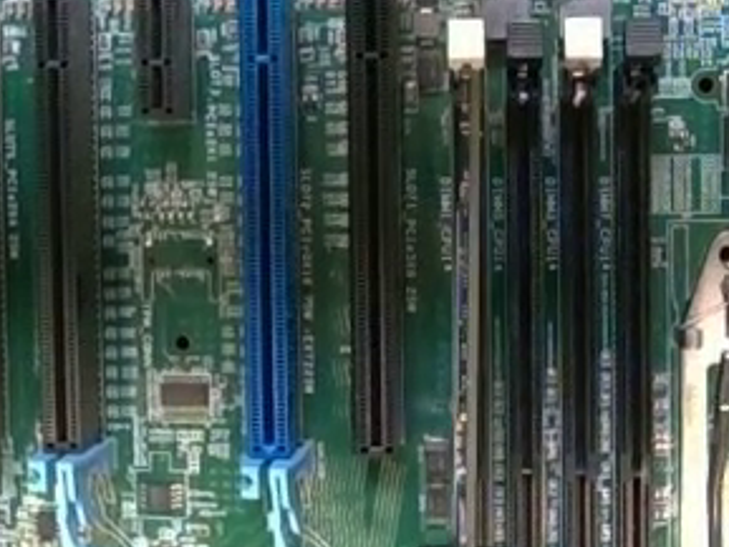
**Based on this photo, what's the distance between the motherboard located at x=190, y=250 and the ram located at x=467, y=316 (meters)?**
It's about 0.057 meters.

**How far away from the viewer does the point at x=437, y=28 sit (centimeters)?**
I'd say 19.0 centimeters.

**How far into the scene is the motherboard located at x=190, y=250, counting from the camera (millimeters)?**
Roughly 201 millimeters.

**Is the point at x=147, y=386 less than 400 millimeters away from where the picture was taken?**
Yes

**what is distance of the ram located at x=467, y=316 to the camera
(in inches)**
7.6 inches or so.

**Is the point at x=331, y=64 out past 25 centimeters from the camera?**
No

